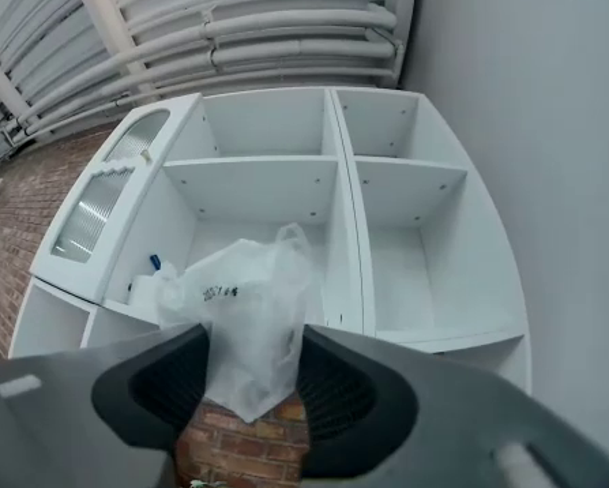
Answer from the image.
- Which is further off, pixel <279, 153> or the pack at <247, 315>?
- pixel <279, 153>
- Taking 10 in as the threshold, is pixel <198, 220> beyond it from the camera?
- yes
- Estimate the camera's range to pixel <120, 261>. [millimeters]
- 272 mm
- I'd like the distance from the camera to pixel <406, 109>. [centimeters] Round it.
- 54 cm
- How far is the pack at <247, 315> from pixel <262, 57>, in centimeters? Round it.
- 126 cm
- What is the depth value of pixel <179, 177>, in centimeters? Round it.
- 40 cm
